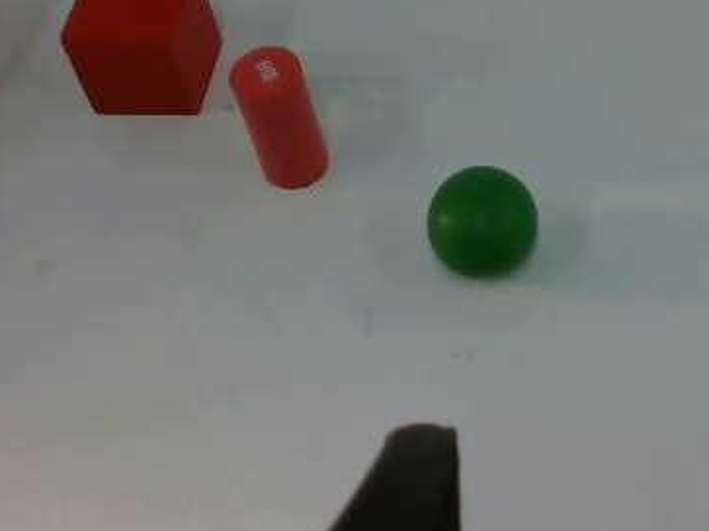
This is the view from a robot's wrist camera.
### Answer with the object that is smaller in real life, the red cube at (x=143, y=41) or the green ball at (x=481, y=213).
The green ball

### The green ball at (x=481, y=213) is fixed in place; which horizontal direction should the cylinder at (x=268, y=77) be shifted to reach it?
Right

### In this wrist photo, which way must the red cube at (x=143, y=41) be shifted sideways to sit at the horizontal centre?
Right

